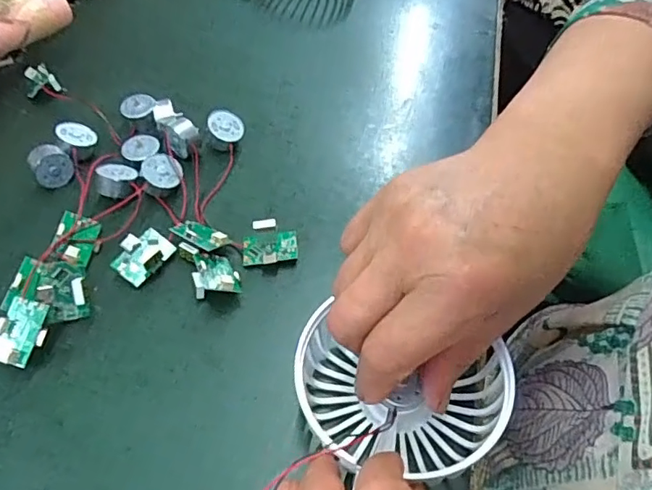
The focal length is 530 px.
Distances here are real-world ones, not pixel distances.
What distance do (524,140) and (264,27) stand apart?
29.8 centimetres

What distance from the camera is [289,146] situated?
361mm

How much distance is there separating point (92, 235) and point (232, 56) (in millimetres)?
199

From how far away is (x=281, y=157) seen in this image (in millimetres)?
354

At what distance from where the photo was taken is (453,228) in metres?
0.19

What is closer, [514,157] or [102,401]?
[514,157]

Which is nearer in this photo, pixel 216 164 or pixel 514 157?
pixel 514 157

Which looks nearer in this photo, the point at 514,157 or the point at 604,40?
the point at 514,157

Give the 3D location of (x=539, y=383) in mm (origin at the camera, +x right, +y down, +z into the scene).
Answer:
(138, 89, 342)

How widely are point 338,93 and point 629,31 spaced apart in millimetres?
193

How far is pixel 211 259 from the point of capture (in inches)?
11.35

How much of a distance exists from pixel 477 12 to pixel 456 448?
0.38m

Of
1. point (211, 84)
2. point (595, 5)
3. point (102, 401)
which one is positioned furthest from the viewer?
point (211, 84)

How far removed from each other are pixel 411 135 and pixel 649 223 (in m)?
0.35

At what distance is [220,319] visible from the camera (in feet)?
0.90

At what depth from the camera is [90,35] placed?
429 millimetres

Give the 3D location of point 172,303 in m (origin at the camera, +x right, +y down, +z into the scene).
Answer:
(-0.082, 0.031, 0.281)

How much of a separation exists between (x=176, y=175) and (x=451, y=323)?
20.5cm

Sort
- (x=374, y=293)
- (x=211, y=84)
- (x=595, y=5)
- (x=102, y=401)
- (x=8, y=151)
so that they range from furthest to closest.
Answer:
(x=211, y=84), (x=8, y=151), (x=595, y=5), (x=102, y=401), (x=374, y=293)

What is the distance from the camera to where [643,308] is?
28.0 centimetres

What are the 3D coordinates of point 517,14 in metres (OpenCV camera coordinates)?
(0.249, -0.299, 0.689)

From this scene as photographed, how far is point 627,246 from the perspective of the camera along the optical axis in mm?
545

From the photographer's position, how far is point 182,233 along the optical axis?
0.30m
